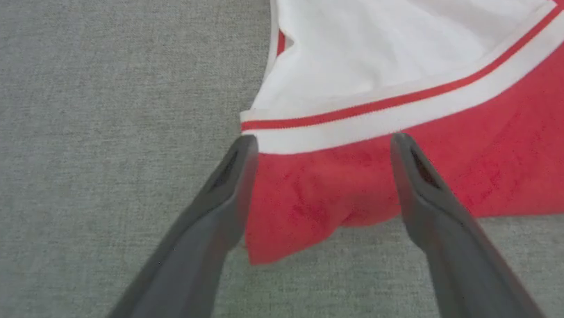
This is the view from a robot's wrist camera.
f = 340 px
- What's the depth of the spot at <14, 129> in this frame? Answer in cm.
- About 16.7 centimetres
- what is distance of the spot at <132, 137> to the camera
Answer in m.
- About 0.156 metres
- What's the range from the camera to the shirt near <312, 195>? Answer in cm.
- About 13.5 centimetres
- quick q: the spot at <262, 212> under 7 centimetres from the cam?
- No
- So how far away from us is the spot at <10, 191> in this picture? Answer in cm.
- About 15.7 centimetres
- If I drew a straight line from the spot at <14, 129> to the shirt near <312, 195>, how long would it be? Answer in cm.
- About 14.6 centimetres
